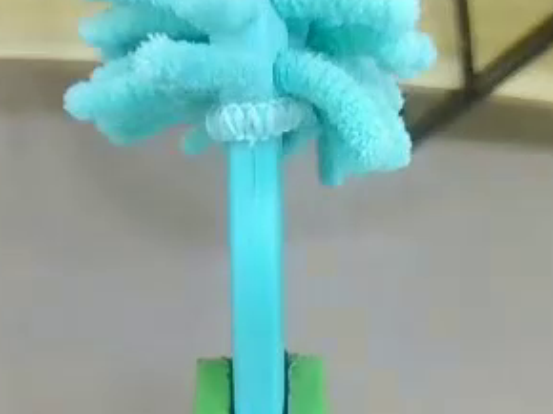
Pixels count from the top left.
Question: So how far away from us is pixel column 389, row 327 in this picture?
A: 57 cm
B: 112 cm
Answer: A

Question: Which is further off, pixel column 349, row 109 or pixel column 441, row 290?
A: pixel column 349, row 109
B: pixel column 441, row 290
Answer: B

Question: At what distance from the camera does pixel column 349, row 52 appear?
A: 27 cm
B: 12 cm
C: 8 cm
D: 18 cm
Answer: B

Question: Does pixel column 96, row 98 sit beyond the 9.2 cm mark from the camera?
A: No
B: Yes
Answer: B

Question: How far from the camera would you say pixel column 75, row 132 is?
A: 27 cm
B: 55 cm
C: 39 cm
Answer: B

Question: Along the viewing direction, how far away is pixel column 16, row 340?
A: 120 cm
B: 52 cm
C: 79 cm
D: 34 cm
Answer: B

